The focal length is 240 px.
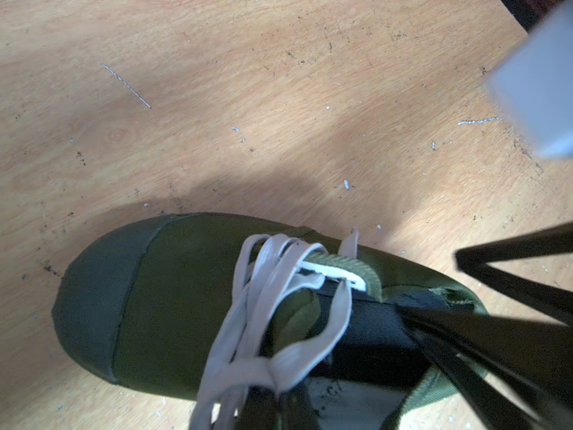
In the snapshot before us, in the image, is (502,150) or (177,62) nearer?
(177,62)

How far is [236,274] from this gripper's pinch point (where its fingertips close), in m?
0.032

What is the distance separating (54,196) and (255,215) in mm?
139

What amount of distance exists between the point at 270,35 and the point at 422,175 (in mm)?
192

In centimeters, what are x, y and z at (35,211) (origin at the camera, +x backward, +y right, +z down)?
(-14.8, -16.8, -0.2)

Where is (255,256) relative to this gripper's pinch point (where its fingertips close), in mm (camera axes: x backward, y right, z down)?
(-11, -7, -34)

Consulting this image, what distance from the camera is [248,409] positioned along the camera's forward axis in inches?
2.46

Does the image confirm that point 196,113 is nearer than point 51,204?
No

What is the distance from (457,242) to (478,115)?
14.5cm

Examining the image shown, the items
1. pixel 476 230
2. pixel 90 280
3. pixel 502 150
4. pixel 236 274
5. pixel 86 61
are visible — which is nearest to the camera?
pixel 236 274

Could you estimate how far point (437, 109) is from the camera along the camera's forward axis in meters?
0.267

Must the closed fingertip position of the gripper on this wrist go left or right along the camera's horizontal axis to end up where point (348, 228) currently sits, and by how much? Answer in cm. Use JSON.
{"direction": "right", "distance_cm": 5.9}

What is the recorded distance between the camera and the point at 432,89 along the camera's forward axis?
0.273 metres

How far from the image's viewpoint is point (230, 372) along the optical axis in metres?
0.077

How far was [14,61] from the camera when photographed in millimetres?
164

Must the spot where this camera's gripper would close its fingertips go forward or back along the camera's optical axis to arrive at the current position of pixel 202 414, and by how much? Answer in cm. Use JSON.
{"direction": "back", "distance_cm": 1.7}

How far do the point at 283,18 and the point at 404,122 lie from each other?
154 millimetres

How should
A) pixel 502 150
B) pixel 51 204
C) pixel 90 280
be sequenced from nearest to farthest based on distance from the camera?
pixel 90 280, pixel 51 204, pixel 502 150

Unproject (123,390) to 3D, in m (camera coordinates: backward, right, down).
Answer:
(-0.141, -0.102, 0.102)

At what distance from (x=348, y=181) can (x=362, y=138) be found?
4.5 centimetres

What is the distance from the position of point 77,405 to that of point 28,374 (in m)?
0.033

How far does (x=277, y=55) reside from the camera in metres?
0.227

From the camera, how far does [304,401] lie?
6.6cm

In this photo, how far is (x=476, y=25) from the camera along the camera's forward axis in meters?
0.322

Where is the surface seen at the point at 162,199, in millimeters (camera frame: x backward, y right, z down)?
(-171, -92, -10)

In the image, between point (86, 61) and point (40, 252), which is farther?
point (86, 61)

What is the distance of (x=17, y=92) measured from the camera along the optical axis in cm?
16.0
